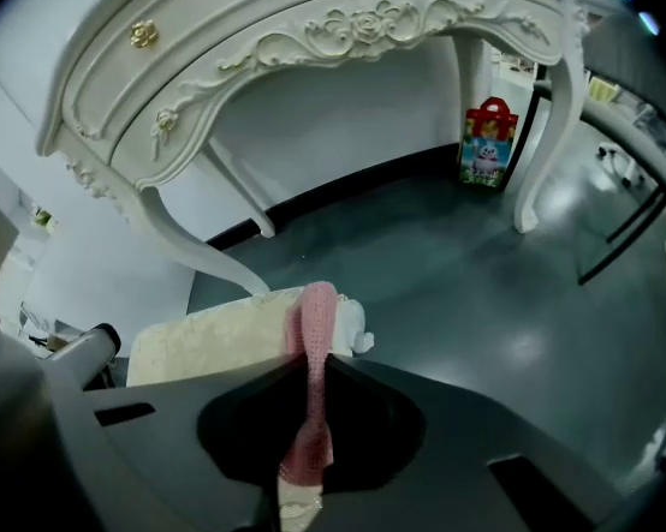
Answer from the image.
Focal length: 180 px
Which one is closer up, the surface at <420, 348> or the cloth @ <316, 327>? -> The cloth @ <316, 327>.
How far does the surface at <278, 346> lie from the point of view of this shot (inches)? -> 5.0 in.
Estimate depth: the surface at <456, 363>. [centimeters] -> 38.1 cm.
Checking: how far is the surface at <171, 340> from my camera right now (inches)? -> 5.9 in.
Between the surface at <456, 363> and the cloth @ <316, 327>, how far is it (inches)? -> 18.7 in.
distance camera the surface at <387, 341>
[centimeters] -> 46.6 cm.
